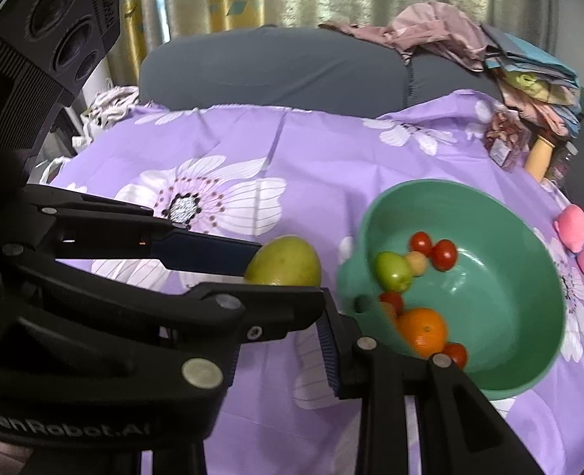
As for point (440, 39) and point (305, 199), the farther away is point (440, 39).
In camera coordinates, point (289, 18) has a depth of 69.7 cm.
Point (436, 108) has a depth from the camera of 45.6 cm.
The estimated distance from point (253, 83) to point (305, 199) is 44.1 cm.
Relative to the camera, point (301, 130) sits at a depth of 43.6 cm.
Point (253, 83) is at a depth of 53.7 cm.
Measured from the camera, point (469, 93) is 40.5 cm away.
